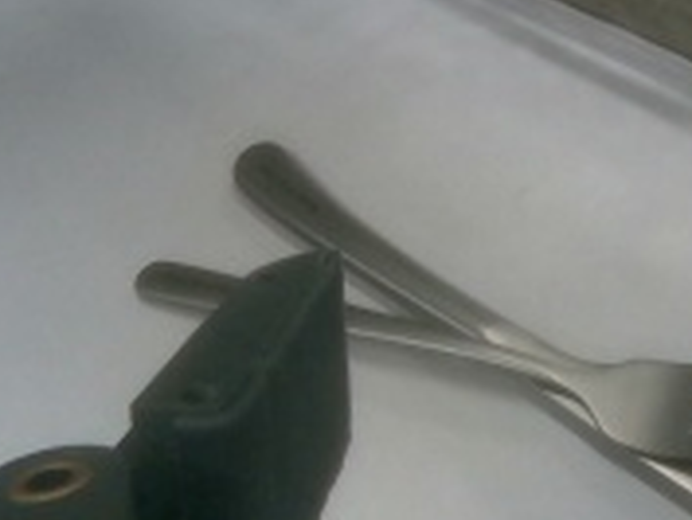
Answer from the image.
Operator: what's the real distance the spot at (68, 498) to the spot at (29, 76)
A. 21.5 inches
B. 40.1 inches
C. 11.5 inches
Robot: C. 11.5 inches
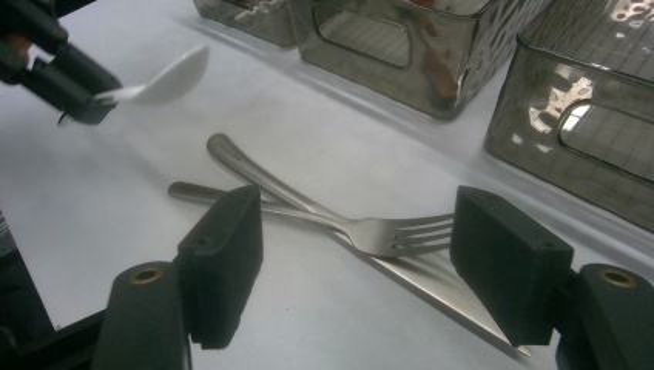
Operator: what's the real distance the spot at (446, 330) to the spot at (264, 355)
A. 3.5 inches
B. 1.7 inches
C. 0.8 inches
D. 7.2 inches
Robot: A. 3.5 inches
